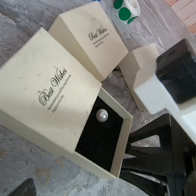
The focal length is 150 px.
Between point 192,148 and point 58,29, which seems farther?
point 58,29

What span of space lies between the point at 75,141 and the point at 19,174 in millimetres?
52

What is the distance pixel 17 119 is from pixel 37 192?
0.068m

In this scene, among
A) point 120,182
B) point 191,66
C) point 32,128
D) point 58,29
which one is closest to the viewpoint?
point 191,66

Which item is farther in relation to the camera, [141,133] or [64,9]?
[64,9]

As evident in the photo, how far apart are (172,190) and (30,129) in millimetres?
121

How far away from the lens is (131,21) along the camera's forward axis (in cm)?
30.5

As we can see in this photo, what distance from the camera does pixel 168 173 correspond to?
123 mm

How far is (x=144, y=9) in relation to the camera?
0.387 m

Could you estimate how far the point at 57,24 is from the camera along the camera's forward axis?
0.544 ft

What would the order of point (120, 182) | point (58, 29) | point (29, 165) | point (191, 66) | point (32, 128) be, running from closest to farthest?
1. point (191, 66)
2. point (32, 128)
3. point (29, 165)
4. point (58, 29)
5. point (120, 182)

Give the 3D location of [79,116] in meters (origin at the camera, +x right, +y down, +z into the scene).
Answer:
(-0.017, 0.016, 0.141)

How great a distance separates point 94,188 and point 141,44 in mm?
278

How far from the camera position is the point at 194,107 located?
0.308ft

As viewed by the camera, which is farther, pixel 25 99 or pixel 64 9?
pixel 64 9

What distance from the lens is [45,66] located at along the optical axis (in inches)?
5.26

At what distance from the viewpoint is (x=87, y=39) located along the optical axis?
6.87 inches

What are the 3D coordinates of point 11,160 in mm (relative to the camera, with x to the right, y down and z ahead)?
(-71, 49, 132)

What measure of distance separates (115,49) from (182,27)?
0.544 m

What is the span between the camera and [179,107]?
3.85 inches

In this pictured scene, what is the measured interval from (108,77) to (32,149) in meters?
0.138

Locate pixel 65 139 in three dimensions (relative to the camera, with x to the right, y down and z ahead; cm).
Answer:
(-2.6, 3.2, 12.7)

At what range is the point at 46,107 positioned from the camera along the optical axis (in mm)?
125
